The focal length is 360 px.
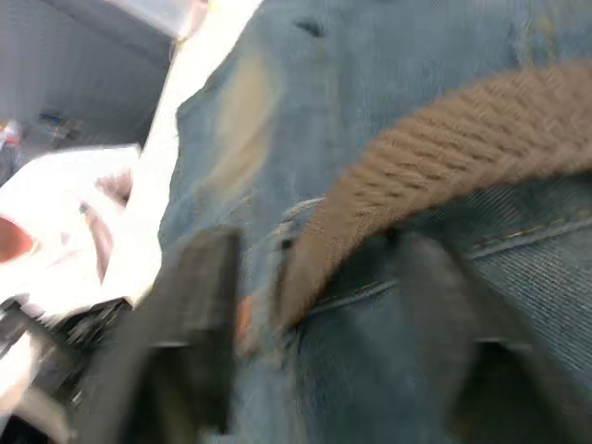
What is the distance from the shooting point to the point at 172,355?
0.058 metres

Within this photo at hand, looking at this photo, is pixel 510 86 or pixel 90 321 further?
pixel 90 321

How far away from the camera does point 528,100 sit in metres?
0.074

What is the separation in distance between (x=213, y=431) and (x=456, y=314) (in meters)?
0.050

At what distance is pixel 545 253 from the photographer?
0.288 ft

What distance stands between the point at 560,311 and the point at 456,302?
0.034 metres

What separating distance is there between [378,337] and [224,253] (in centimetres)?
5.4

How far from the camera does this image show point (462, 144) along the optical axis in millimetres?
76

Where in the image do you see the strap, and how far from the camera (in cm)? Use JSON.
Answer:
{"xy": [415, 166], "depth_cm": 7.9}

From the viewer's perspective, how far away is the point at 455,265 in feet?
0.239

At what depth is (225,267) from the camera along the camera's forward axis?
0.075 meters

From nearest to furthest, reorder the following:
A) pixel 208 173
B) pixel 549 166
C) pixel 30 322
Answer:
pixel 549 166
pixel 30 322
pixel 208 173

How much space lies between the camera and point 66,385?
0.164m

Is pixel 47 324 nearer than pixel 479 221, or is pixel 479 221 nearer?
pixel 479 221

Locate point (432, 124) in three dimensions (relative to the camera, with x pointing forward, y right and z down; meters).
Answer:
(0.079, 0.030, -0.020)

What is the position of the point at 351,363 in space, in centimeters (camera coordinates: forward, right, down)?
(10.8, 1.7, 4.3)

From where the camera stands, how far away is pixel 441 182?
0.078 metres

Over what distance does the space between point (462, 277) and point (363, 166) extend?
3.3 cm
